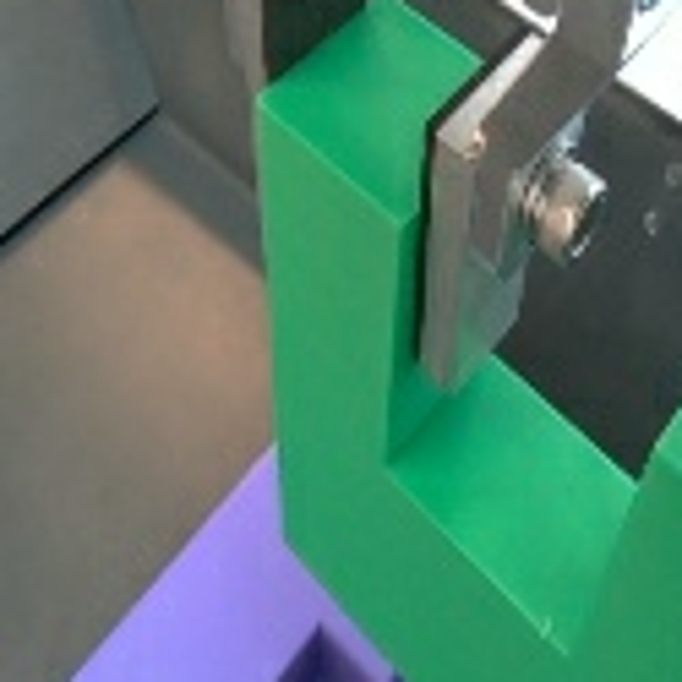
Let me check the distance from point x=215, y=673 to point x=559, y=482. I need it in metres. 0.224
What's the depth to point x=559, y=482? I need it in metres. 0.155
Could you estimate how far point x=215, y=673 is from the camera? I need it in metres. 0.342
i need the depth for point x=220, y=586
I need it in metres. 0.361
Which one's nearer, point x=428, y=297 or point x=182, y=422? point x=428, y=297
